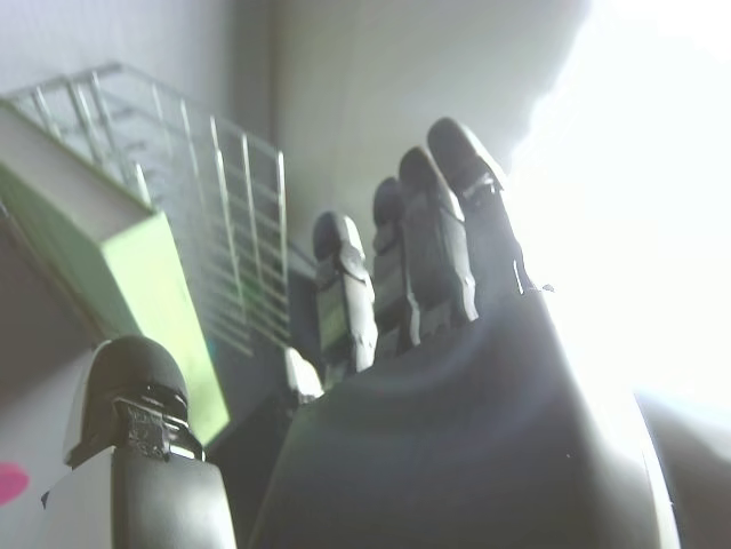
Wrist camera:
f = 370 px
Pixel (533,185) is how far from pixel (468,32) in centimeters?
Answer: 15.1 cm
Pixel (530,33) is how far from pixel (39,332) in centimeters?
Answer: 45.7 cm
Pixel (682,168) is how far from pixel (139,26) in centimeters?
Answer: 44.5 cm
